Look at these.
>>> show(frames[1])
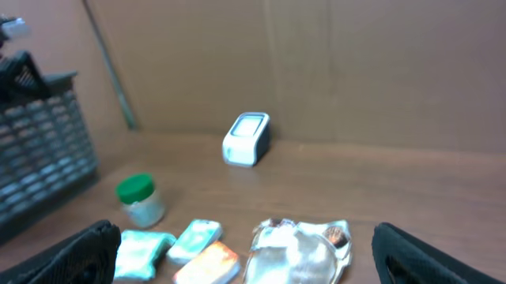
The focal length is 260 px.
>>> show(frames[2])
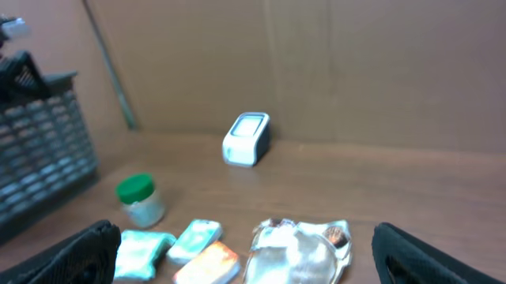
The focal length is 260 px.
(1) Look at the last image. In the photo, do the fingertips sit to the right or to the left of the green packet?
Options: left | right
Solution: right
